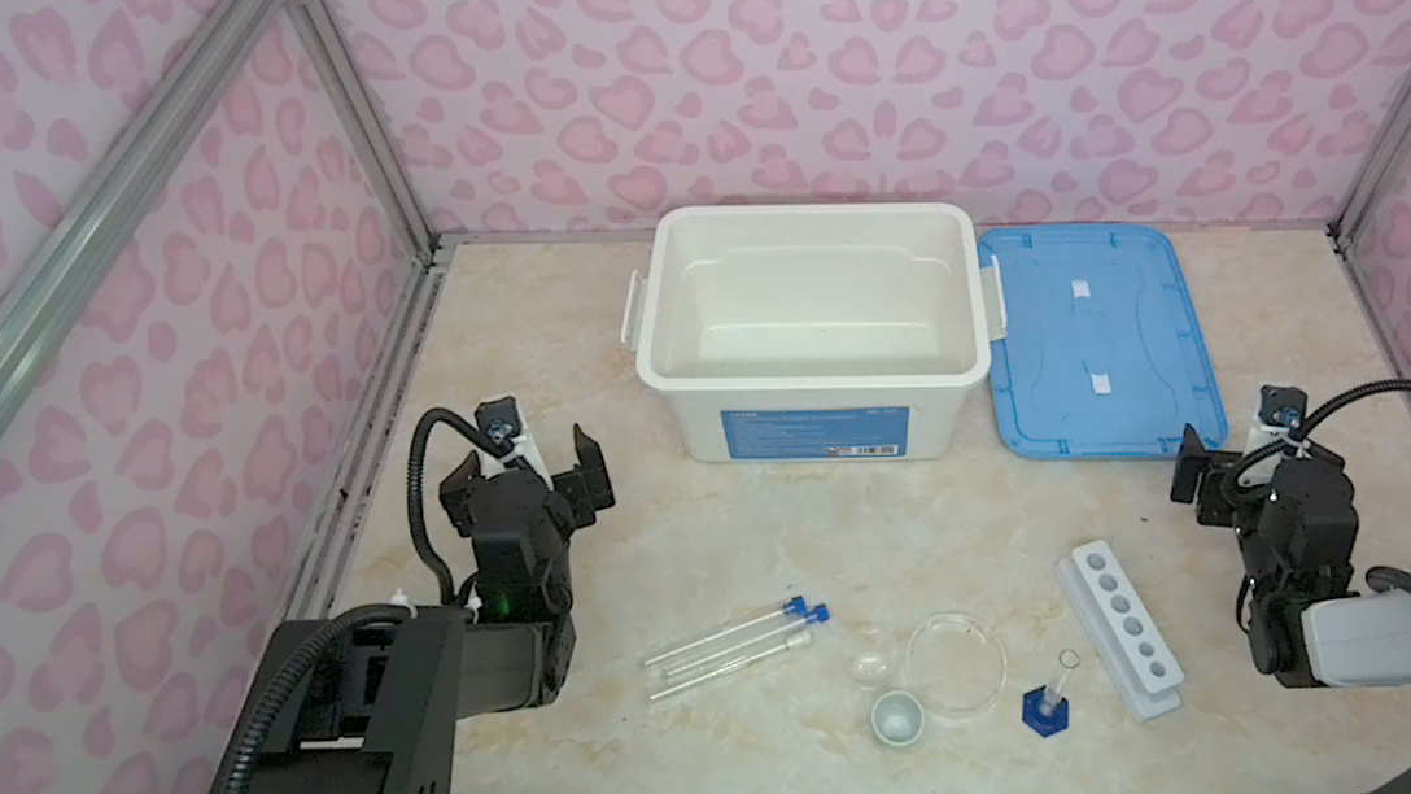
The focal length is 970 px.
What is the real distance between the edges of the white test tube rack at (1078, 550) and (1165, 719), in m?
0.16
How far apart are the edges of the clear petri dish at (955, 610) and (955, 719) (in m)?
0.09
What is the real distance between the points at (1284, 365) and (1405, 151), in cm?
30.0
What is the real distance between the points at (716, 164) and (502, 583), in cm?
62.3
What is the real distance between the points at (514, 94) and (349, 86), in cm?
17.2
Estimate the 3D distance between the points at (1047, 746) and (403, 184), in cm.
95.3
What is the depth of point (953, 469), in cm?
101.3
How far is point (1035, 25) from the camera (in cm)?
104.8
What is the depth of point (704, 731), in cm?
85.0
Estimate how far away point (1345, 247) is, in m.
1.25
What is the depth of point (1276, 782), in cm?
82.0
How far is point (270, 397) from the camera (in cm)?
97.0
